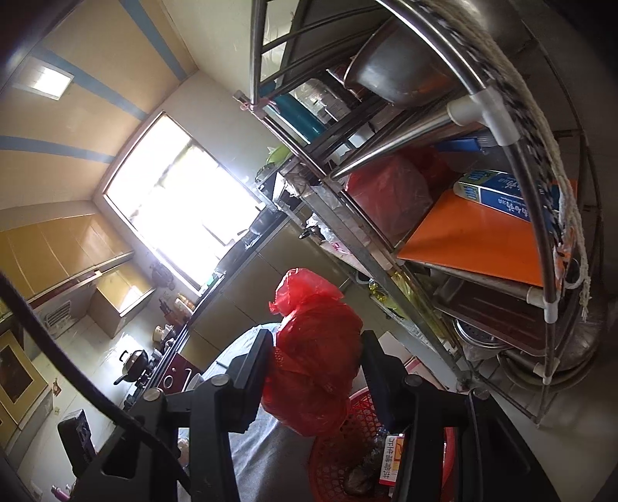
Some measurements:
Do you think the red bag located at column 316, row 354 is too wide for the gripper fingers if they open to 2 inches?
No
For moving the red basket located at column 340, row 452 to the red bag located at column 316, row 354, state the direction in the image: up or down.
Up
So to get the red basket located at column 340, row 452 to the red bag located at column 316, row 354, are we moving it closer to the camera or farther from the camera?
Closer
